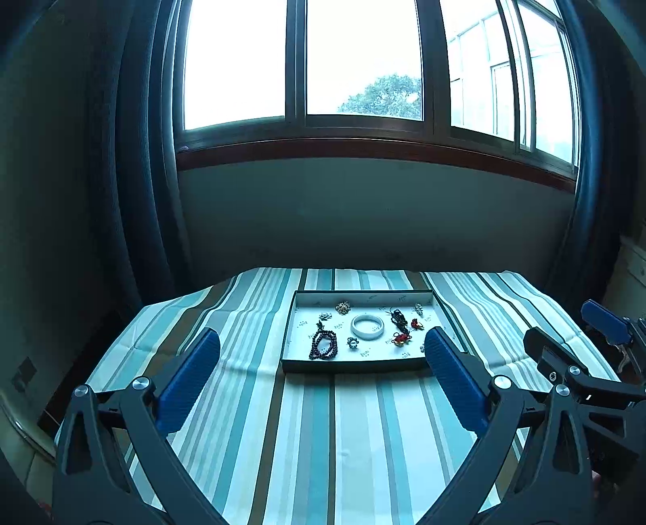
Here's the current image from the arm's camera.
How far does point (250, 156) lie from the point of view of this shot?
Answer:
81.4 cm.
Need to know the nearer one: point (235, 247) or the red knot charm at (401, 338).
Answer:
The red knot charm at (401, 338).
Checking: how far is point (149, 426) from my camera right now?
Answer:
4.7 cm.
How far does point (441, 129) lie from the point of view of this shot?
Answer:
86.2 cm.
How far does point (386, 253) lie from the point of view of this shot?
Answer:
97.1 cm.
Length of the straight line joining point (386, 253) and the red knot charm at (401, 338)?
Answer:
56.6 cm.
